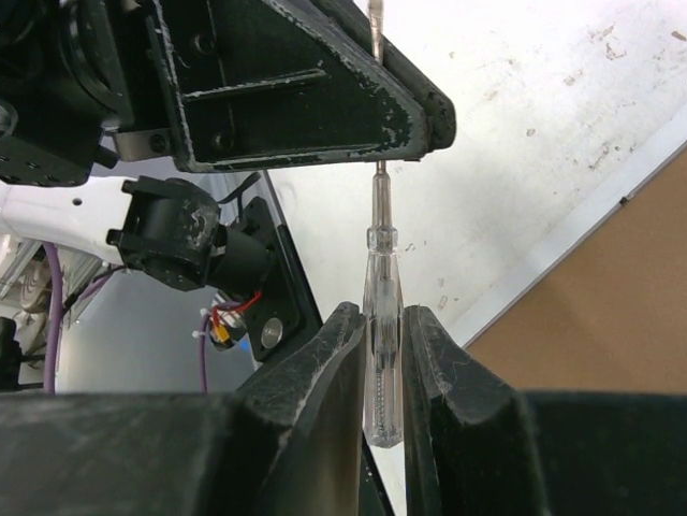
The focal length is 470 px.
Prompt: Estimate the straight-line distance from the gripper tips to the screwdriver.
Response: 1.1 cm

